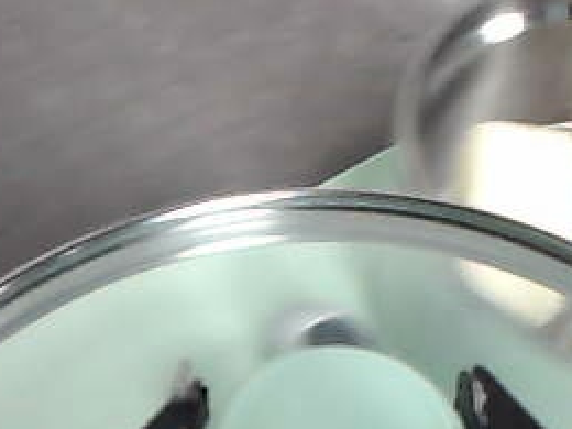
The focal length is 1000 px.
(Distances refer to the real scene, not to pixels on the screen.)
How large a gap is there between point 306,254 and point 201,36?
0.336m

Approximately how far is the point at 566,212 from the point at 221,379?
0.164 metres

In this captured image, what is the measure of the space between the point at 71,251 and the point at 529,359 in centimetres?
8.8

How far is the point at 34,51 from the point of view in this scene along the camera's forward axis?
497mm

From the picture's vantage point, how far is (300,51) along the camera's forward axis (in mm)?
504

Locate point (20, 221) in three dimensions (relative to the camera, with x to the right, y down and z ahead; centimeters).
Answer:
(-11.4, 0.3, 43.9)

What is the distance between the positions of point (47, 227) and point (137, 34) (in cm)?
12.3

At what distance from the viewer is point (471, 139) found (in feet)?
1.056

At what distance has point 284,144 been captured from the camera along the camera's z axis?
46.9 centimetres

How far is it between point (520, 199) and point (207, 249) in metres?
0.146

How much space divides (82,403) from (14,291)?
2.3 centimetres

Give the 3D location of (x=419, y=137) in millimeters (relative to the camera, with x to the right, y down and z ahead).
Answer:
(40, -23, 298)

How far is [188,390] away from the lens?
117mm

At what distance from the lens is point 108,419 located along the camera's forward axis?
17.8 cm

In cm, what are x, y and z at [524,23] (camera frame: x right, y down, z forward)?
(8.1, -6.5, 33.5)

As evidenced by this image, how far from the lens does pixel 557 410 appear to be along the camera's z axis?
190mm

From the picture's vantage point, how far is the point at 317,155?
466 mm

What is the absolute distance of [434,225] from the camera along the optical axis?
0.187 m
